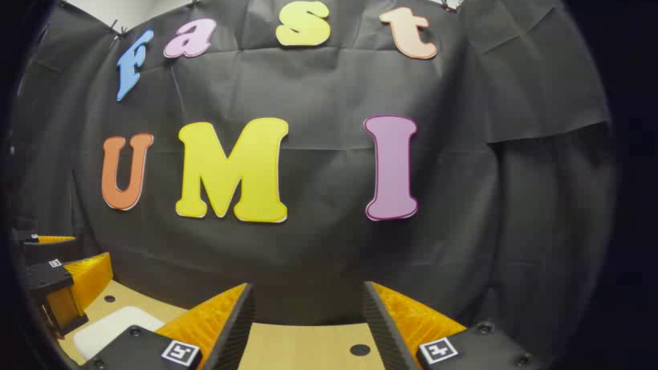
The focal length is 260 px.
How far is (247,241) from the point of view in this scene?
0.709 meters

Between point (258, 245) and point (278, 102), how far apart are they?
0.477m

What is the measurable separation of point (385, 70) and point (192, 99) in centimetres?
63.6

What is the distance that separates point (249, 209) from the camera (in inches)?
28.04

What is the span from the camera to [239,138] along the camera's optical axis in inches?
28.65

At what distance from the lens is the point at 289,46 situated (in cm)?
75.6

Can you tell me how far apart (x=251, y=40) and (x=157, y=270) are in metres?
0.956

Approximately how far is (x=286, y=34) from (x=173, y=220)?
0.793 m

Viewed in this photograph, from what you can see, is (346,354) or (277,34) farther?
(277,34)

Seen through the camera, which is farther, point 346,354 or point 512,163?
point 512,163

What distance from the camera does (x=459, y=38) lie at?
82.2cm

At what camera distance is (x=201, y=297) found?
2.341 ft

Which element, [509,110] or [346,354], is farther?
[509,110]

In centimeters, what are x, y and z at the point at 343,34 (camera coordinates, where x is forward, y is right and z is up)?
(77.6, 6.3, 59.4)

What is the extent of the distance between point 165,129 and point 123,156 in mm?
214

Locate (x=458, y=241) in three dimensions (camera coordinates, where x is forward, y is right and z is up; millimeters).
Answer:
(766, 425, -198)

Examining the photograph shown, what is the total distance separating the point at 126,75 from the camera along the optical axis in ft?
2.460

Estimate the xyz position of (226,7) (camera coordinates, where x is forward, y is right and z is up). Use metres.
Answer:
(0.763, -0.381, 0.815)

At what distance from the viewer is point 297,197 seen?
721mm

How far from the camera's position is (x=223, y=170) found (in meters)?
0.720

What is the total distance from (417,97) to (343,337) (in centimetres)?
86.6
